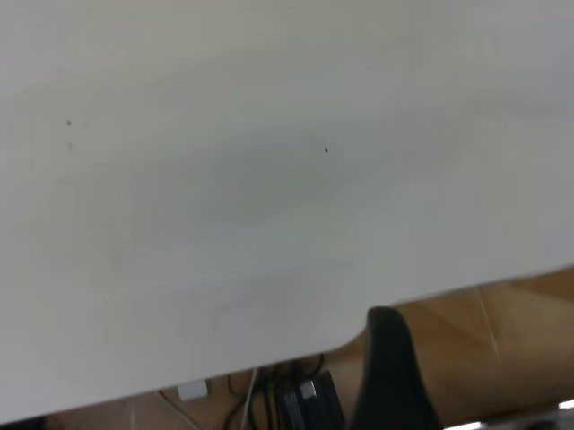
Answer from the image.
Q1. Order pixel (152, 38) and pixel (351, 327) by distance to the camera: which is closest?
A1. It looks like pixel (351, 327) is nearer.

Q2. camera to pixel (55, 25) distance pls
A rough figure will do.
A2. Depth: 18 inches.

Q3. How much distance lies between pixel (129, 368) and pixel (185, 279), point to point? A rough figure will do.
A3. Looks like 3 inches.

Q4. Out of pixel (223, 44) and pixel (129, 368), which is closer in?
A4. Pixel (129, 368) is in front.

